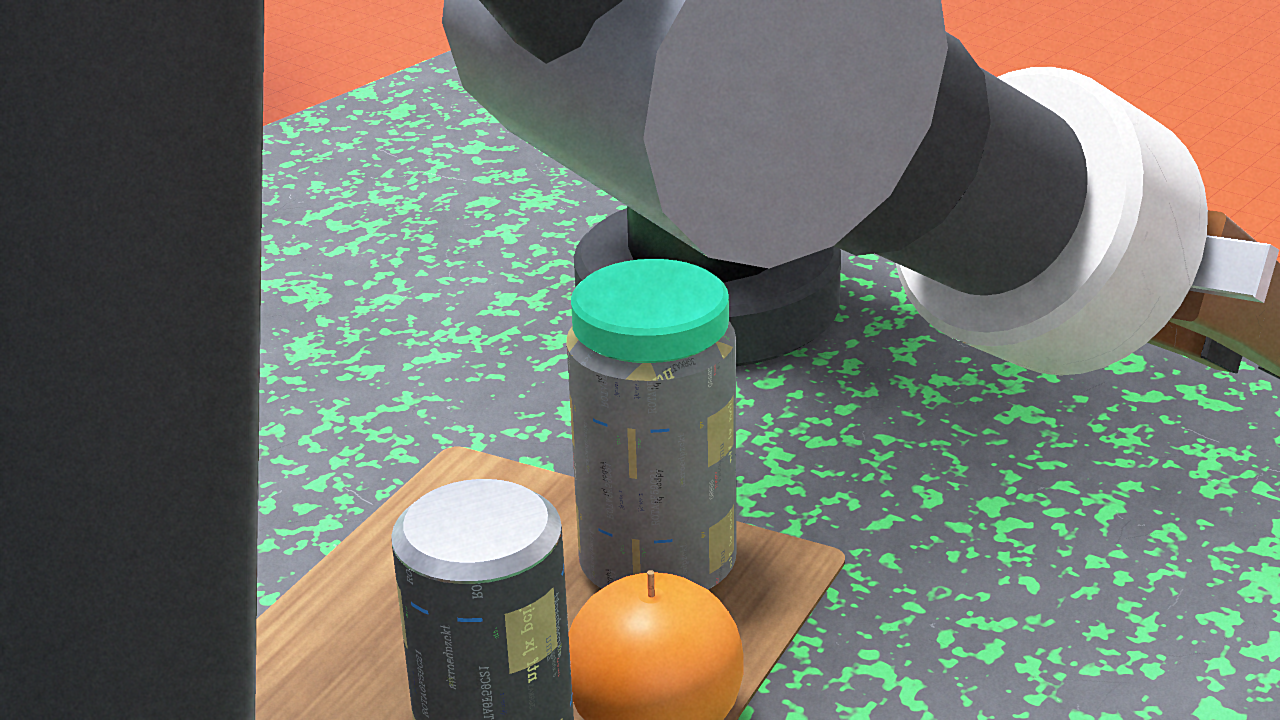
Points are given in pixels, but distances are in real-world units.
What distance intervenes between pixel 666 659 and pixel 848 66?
0.33m

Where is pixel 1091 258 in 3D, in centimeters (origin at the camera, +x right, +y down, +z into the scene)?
(10.8, -2.4, 43.3)

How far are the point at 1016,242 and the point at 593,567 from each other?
350mm

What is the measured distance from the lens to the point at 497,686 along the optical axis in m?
0.56

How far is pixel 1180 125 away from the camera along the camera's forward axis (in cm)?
295.7

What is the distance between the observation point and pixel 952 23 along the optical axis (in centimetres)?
340.7

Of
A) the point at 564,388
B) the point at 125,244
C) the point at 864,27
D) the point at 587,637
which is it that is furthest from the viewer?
the point at 564,388

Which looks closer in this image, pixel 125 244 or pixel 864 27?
pixel 125 244

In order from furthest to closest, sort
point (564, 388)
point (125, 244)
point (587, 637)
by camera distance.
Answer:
point (564, 388) → point (587, 637) → point (125, 244)

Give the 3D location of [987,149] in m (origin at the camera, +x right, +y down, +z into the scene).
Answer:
(0.078, -0.047, 0.405)

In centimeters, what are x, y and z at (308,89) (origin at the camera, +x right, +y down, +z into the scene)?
(-58.9, -48.1, 321.1)

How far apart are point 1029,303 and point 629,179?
141mm

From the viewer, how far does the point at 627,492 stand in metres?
0.71

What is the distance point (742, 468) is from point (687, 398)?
0.15 m

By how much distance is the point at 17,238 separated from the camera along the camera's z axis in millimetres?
302

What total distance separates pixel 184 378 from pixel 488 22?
100 millimetres

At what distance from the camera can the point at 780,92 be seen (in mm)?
340

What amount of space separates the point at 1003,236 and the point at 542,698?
9.26 inches

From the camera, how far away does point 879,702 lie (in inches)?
27.04

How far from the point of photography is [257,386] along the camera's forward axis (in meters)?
0.35

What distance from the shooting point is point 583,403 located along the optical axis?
27.57 inches

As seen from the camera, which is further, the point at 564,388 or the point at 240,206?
the point at 564,388
